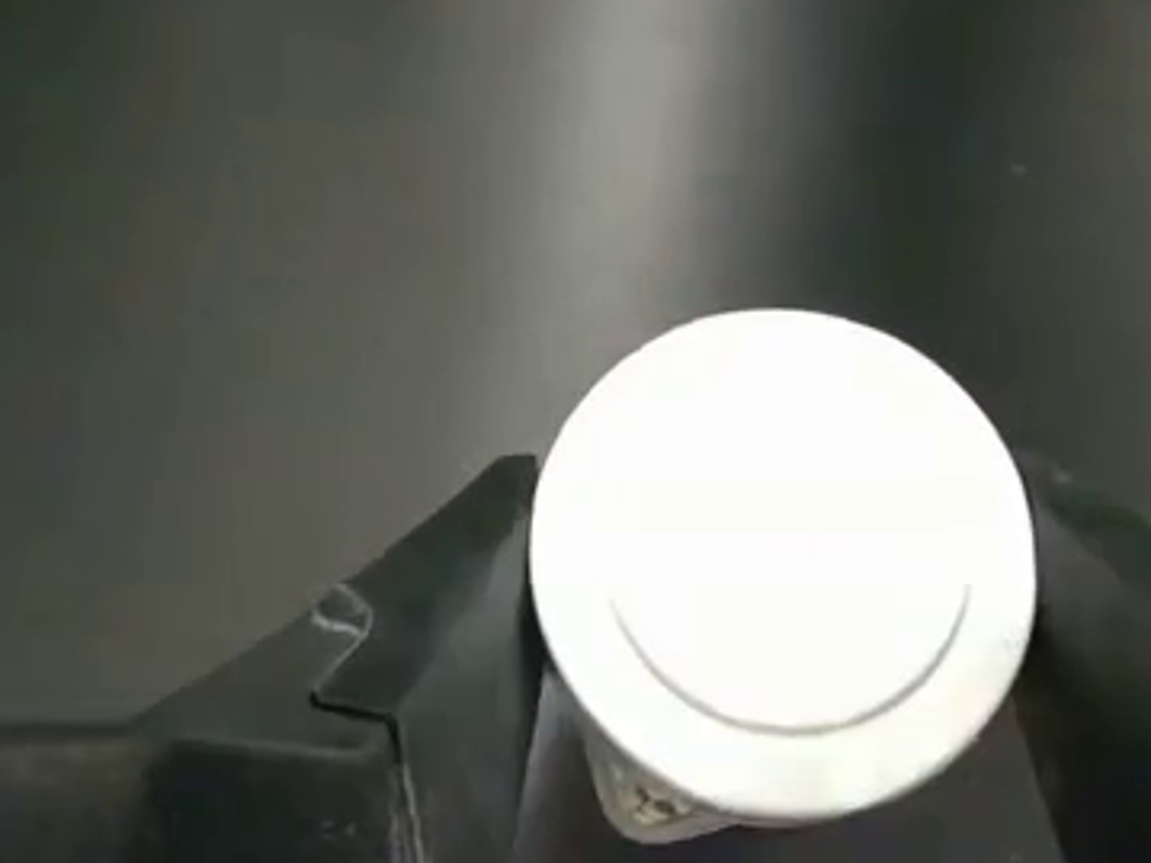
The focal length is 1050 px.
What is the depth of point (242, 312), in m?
0.213
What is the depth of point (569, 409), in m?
0.210
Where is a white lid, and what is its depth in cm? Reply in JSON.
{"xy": [780, 534], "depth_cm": 9.0}
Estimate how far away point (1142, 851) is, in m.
0.074
